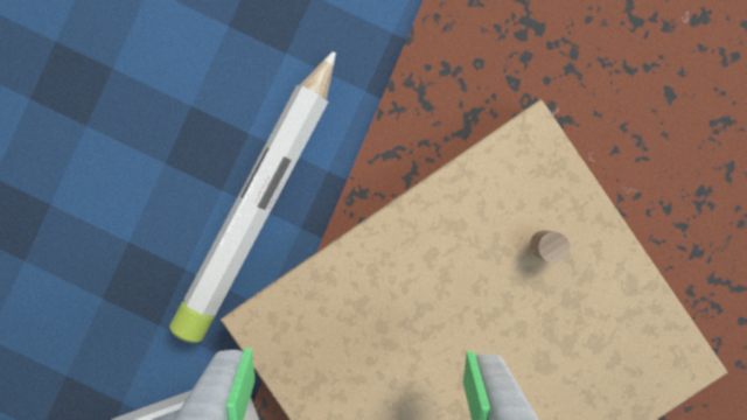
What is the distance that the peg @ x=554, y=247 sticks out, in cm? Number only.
0.9
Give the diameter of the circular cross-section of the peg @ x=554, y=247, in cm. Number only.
0.8
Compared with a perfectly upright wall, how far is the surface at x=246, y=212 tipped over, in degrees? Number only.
89
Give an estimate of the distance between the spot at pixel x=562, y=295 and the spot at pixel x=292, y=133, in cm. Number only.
9.0
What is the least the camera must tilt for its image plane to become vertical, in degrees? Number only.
88
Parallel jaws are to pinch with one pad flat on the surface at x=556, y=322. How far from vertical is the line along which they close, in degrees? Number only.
0
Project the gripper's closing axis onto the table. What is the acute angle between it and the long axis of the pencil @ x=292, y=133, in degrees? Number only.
63
